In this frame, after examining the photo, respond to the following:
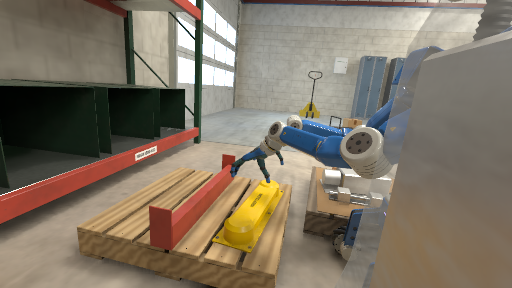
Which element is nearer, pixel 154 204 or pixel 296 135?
pixel 296 135

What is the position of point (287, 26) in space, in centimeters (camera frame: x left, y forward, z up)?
(-96.5, 705.5, 360.0)

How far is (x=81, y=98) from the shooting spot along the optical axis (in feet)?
4.34

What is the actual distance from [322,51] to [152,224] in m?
7.39

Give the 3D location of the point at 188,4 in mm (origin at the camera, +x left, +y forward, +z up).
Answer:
(606, 2066, 1252)

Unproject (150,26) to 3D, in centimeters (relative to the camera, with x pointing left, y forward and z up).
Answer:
(139.1, 303.6, 154.9)

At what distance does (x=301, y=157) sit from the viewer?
2436 millimetres

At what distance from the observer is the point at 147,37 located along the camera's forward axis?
3.00 meters

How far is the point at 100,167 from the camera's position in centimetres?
130.6

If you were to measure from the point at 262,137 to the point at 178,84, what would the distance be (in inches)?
68.11

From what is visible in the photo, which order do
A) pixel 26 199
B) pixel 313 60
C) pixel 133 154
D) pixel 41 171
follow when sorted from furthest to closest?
pixel 313 60 > pixel 133 154 > pixel 41 171 > pixel 26 199

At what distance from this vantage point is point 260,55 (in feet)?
24.20

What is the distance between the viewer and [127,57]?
2.57 m

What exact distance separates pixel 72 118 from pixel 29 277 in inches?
35.57

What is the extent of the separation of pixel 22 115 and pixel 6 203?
829 millimetres

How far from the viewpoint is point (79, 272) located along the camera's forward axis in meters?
0.81

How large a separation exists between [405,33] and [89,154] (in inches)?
317.17

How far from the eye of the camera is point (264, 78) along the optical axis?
24.645 feet

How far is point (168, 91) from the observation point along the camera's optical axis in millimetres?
2387

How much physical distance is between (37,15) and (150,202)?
5.969ft

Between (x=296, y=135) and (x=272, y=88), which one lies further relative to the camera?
(x=272, y=88)

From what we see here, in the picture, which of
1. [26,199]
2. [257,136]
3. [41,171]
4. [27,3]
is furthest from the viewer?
[257,136]

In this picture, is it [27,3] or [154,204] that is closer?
[154,204]
